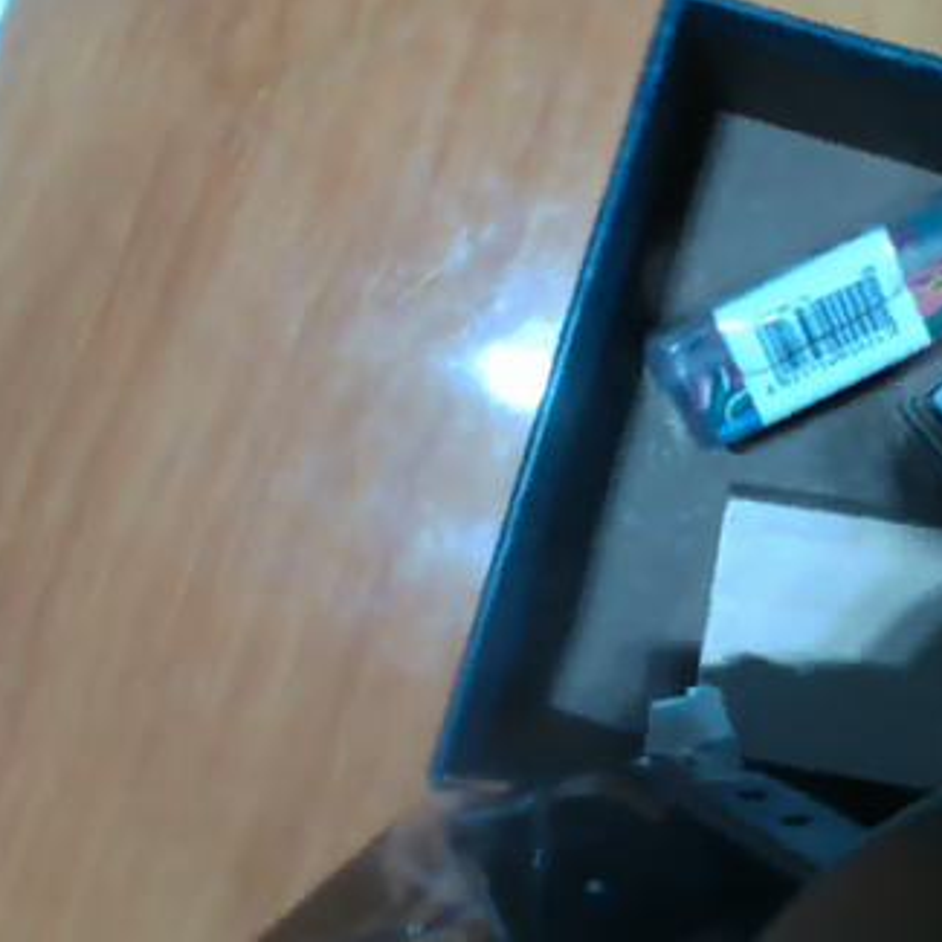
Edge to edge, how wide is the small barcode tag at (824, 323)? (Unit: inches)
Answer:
about 1.0 inches
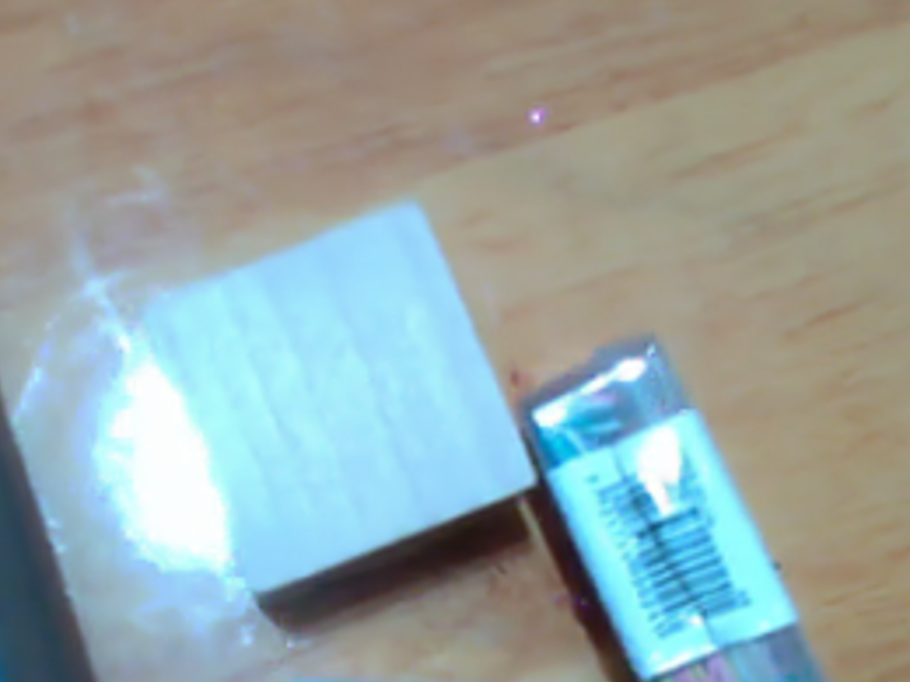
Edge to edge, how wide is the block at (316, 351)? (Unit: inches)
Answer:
about 1.8 inches
